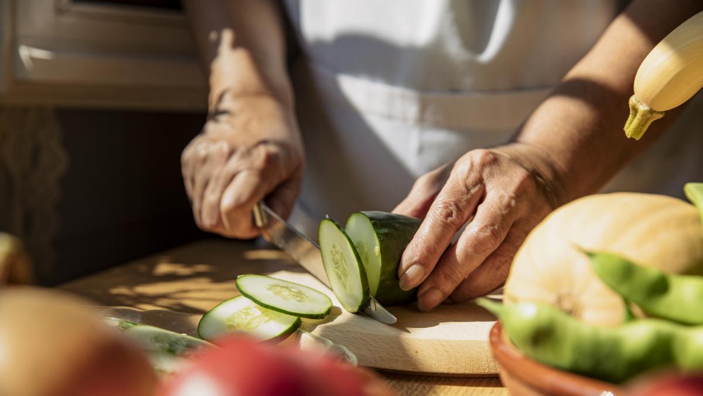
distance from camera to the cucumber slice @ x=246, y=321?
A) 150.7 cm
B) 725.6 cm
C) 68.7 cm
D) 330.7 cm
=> C) 68.7 cm
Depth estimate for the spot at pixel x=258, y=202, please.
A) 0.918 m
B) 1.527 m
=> A) 0.918 m
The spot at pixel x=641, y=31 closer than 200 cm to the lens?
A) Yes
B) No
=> A) Yes
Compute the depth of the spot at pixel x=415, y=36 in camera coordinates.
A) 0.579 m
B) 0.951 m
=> B) 0.951 m
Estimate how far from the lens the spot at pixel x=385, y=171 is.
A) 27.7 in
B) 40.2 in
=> B) 40.2 in
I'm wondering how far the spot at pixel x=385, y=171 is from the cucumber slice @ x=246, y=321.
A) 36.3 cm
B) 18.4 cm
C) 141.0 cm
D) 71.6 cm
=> A) 36.3 cm
